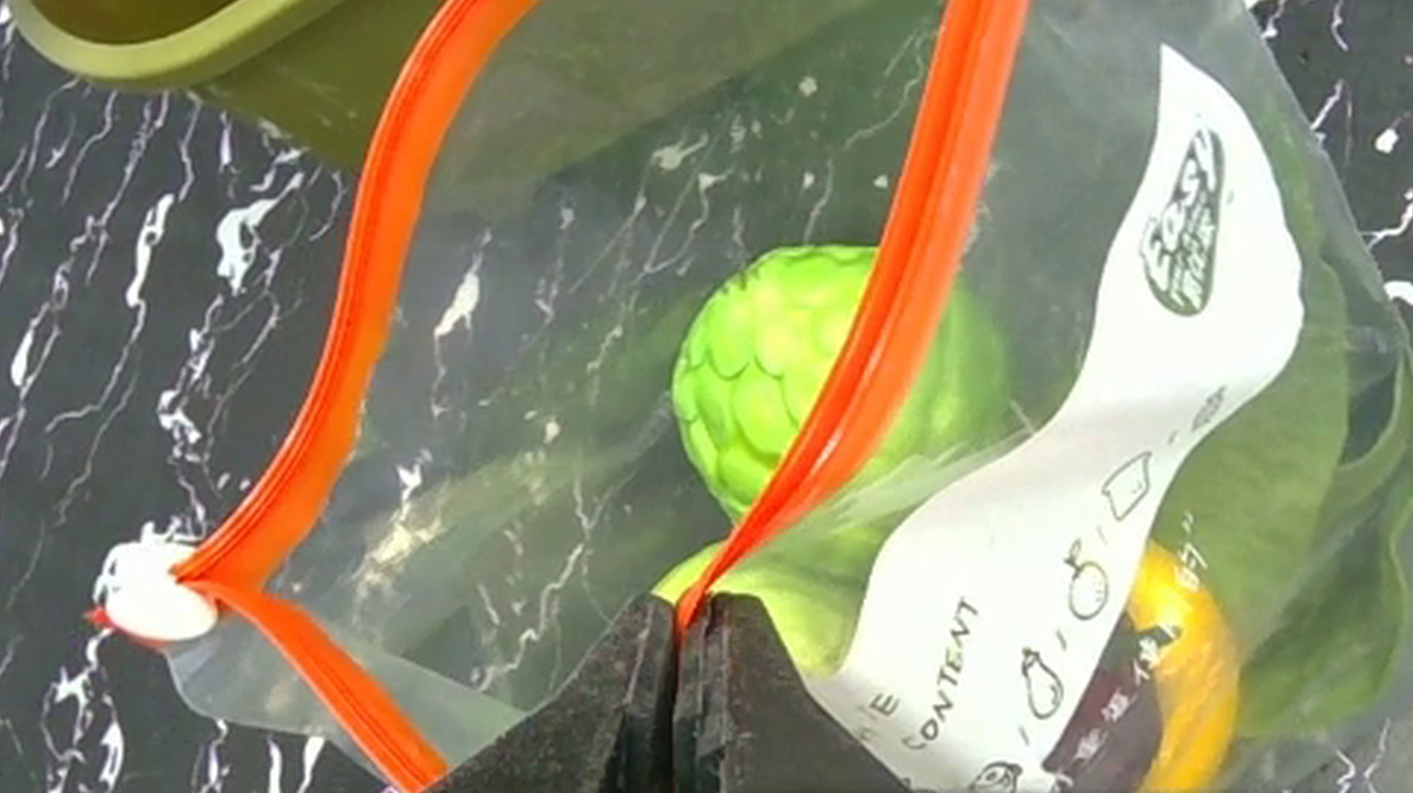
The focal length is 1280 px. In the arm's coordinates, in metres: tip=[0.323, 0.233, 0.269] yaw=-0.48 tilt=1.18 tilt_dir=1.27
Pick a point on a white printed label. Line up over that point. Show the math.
White printed label: at (997, 588)
Where the gripper would land: (1066, 733)
Error right in the picture ≈ 0.033 m (measured in the arm's xy plane; from this camera angle, the point appears left of the landing spot)
Error up in the picture ≈ 0.004 m
Picture right, in the arm's axes = (cos(yaw), sin(yaw)) = (cos(-0.48), sin(-0.48)) = (0.887, -0.462)
Picture up, in the arm's axes = (-sin(yaw), cos(yaw)) = (0.462, 0.887)
Move = error right · picture right + error up · picture up = 0.033 · (0.887, -0.462) + 0.004 · (0.462, 0.887) = (0.031, -0.012) m
Target = tip + move = (0.323, 0.233) + (0.031, -0.012) = (0.354, 0.221) m
Length of the move = √(0.031² + (-0.012)²) = 0.033 m
Lined up before the move (within 0.02 m)? 0.033 ≥ 0.02, so no
